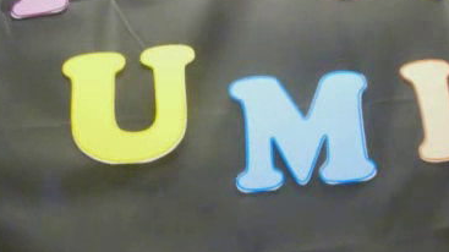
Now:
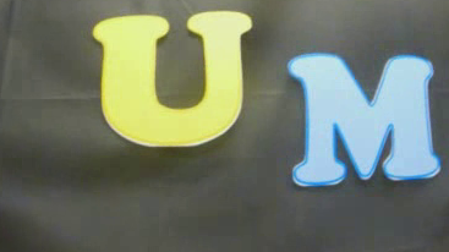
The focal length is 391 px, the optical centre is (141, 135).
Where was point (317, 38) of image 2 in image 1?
[257, 61]
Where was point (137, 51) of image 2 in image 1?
[99, 84]
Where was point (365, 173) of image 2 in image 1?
[302, 179]
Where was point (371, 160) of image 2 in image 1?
[307, 168]
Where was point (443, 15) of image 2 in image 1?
[381, 28]
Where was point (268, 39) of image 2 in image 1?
[212, 65]
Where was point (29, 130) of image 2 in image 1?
[14, 153]
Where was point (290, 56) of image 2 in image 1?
[231, 80]
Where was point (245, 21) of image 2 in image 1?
[189, 53]
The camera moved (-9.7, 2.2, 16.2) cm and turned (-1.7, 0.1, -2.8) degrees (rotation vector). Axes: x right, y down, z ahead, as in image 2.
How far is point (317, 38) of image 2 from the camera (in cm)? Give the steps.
Same point in image 1: (257, 61)
Lens distortion: too large to triangulate
Depth ≈ 81.0 cm
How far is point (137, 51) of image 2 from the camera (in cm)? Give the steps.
Same point in image 1: (99, 84)
Lens distortion: too large to triangulate
Depth ≈ 85.0 cm
